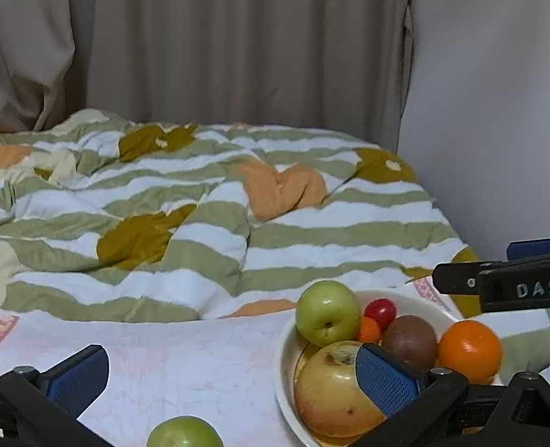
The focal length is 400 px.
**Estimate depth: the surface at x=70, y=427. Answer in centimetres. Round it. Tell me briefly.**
Estimated at 7 centimetres.

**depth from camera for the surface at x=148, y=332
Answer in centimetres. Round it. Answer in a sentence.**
The surface at x=148, y=332 sits about 36 centimetres away.

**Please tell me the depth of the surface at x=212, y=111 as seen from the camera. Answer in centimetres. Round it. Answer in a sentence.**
It's 137 centimetres away.

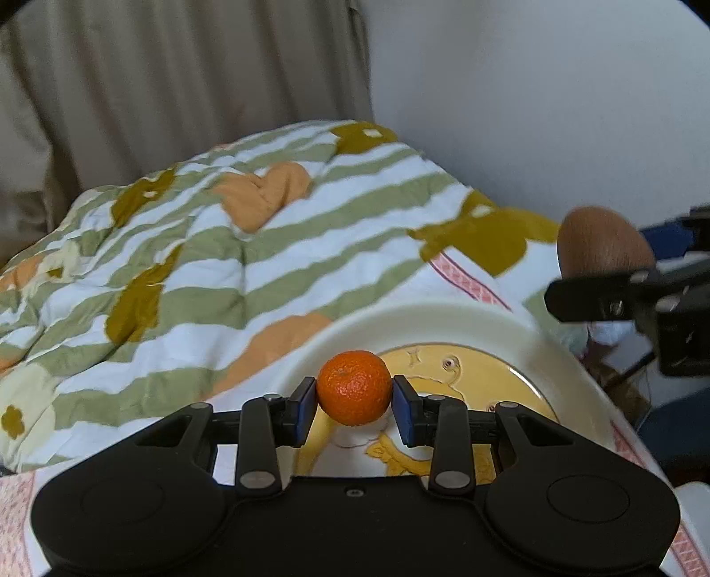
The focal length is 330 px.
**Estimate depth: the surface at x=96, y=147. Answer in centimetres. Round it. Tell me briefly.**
Estimated at 75 centimetres.

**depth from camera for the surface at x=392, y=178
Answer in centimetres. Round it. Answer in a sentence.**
The surface at x=392, y=178 sits about 67 centimetres away.

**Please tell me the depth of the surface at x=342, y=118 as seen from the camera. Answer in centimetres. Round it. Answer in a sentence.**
It's 116 centimetres away.

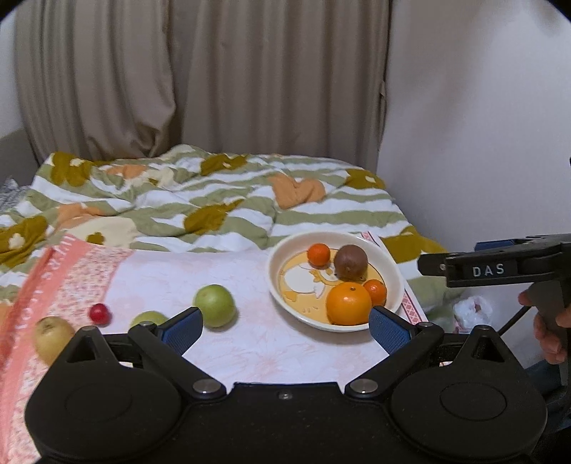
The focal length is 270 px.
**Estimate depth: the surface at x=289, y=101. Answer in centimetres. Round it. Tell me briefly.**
Estimated at 126 centimetres.

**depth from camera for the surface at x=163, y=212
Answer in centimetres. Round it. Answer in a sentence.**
The surface at x=163, y=212 sits about 83 centimetres away.

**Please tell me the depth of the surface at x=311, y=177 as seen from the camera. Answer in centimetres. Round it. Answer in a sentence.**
It's 107 centimetres away.

